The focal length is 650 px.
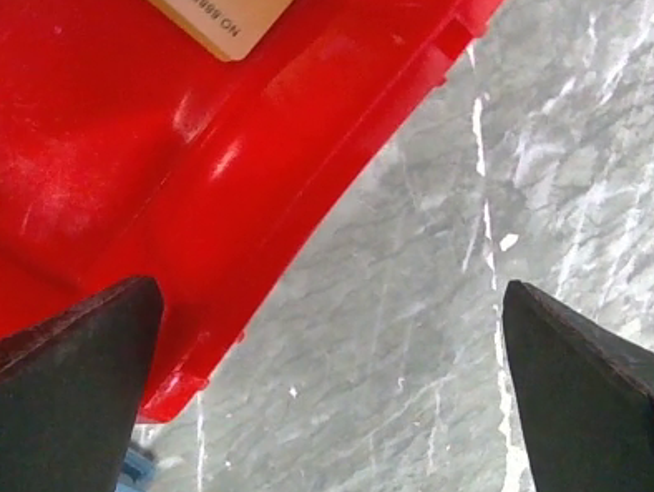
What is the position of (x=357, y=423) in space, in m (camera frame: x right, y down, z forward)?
(0.013, 0.074, 0.275)

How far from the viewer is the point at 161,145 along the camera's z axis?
199 millimetres

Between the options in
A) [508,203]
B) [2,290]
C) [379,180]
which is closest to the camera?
[2,290]

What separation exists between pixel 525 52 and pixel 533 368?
0.484 ft

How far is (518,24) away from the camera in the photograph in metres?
0.228

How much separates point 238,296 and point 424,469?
193mm

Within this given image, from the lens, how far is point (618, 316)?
0.308 m

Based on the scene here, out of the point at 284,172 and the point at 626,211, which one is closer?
the point at 284,172

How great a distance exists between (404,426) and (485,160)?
0.121m

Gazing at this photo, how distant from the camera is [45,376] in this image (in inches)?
3.98

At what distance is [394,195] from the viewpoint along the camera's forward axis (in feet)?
0.781

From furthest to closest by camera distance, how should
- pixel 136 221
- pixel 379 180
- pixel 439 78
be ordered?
pixel 379 180 > pixel 136 221 > pixel 439 78

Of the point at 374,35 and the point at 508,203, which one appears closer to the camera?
the point at 374,35

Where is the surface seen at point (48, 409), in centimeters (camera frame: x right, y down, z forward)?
(-4.2, 2.5, 10.2)

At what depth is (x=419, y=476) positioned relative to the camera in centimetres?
30.1

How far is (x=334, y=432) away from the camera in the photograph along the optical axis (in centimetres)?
27.3

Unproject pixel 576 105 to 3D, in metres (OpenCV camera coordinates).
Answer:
(0.099, -0.056, 0.251)

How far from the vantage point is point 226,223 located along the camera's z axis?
0.157 metres

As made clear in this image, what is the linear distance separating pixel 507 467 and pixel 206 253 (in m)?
0.229

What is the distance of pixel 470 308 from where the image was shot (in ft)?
0.894

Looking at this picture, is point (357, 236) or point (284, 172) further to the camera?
point (357, 236)

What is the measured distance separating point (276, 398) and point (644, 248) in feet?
0.595

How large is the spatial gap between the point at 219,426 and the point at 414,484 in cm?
10.4
